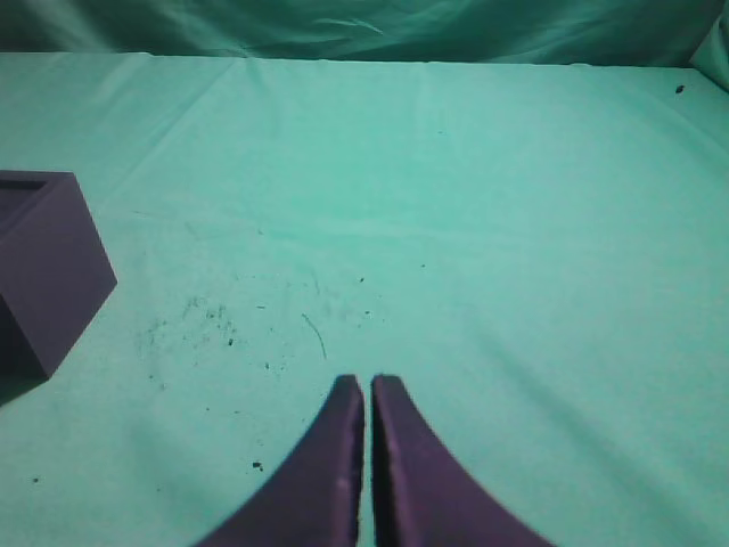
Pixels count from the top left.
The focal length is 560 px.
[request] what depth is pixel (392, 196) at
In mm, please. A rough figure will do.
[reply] 416
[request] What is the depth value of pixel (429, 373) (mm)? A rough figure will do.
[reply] 282
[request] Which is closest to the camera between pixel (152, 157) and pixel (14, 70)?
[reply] pixel (152, 157)
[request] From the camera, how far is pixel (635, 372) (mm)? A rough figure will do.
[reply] 278
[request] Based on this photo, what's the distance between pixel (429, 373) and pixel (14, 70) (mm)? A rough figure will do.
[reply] 667
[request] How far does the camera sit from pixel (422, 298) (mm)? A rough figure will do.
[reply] 327
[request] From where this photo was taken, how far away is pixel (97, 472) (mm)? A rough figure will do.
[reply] 243
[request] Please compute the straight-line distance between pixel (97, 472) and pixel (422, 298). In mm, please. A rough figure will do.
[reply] 184
